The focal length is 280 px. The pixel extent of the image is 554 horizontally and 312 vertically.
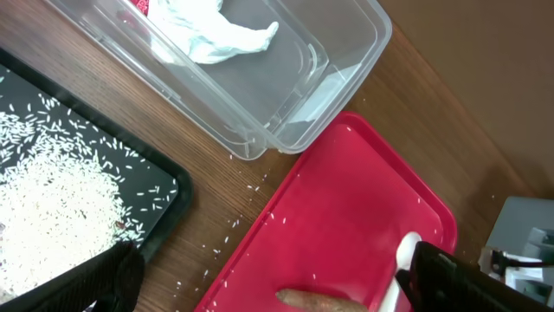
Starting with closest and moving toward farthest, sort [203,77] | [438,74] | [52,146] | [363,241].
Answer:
1. [203,77]
2. [52,146]
3. [363,241]
4. [438,74]

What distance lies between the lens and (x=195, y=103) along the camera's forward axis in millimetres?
308

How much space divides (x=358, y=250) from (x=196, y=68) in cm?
30.6

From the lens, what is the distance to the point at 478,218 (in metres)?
0.481

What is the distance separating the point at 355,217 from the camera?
0.380m

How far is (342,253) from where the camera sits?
36.8 centimetres

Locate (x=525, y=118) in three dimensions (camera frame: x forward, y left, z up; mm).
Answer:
(449, -400, 62)

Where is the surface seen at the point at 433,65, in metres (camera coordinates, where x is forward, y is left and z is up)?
(0.463, -0.257, 0.152)

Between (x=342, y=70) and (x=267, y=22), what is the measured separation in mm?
120

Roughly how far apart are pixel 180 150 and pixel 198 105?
53mm

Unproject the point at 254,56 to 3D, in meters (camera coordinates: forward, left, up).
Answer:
(0.341, 0.029, 0.121)

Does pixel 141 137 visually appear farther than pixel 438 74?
No

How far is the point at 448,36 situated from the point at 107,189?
0.488 m

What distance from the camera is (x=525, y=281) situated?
41.2 centimetres

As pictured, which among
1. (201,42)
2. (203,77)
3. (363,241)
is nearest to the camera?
(203,77)

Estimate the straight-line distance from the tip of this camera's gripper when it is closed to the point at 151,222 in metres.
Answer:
0.230

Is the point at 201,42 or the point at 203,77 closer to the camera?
the point at 203,77

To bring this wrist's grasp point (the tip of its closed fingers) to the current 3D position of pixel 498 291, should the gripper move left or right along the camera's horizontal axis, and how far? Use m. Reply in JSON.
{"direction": "right", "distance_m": 0.050}

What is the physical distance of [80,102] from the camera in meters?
0.265

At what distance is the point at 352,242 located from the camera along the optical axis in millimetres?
376

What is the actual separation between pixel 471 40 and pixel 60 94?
51.0cm

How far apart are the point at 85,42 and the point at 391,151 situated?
15.22 inches

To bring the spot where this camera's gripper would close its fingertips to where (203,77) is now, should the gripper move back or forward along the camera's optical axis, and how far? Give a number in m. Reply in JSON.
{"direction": "forward", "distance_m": 0.123}

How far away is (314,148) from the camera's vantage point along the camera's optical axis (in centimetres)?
36.4

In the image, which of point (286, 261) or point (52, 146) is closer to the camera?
point (52, 146)

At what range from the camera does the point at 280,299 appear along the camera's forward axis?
1.072 ft

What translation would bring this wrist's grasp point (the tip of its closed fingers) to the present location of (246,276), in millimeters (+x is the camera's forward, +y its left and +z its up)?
(222, 35, -101)
